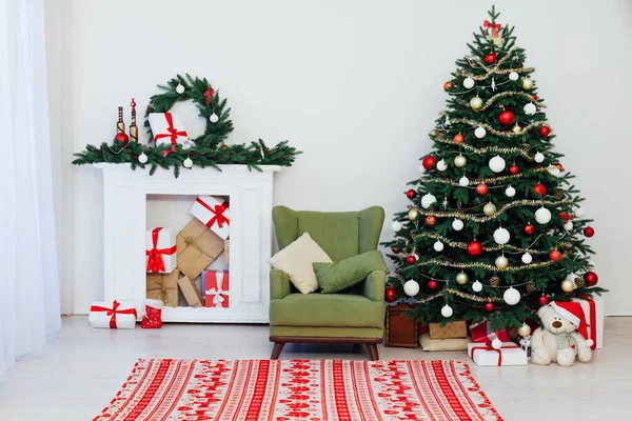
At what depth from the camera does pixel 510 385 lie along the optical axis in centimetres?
407

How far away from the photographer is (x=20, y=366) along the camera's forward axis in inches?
168

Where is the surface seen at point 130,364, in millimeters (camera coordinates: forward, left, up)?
(4355, 1098, -912)

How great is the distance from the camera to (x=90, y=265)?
570 cm

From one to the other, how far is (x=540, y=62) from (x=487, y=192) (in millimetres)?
1582

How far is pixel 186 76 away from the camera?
5594 mm

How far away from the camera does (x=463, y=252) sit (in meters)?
4.78

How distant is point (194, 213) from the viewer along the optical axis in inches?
219

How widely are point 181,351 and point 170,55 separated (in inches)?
90.4

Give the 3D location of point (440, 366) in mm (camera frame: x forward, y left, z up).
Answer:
(4418, -748, -937)

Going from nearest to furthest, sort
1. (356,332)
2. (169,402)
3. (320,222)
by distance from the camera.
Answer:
(169,402) < (356,332) < (320,222)

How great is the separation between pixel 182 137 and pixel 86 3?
129 cm

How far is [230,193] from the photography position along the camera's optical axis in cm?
543

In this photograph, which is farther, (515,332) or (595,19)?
(595,19)

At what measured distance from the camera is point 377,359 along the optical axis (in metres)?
4.49

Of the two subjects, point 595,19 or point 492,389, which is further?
point 595,19

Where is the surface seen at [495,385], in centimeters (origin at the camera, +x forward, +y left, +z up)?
(407, -99, -97)

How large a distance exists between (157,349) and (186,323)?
80 centimetres

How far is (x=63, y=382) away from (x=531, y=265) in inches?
112

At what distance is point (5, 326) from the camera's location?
13.7ft

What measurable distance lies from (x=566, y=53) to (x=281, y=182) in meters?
2.43

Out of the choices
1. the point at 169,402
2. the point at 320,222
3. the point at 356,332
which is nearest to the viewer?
the point at 169,402

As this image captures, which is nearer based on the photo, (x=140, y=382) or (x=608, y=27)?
(x=140, y=382)
